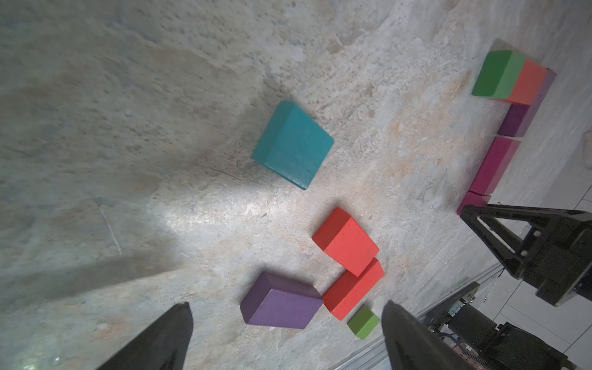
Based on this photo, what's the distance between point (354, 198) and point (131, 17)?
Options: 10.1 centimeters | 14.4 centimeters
14.4 centimeters

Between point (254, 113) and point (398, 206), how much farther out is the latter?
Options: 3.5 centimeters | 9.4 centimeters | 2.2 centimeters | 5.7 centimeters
9.4 centimeters

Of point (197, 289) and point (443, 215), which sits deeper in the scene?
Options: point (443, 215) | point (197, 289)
point (443, 215)

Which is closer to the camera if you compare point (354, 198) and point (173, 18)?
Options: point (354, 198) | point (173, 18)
point (173, 18)

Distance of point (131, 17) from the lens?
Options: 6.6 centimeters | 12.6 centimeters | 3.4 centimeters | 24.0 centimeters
6.6 centimeters

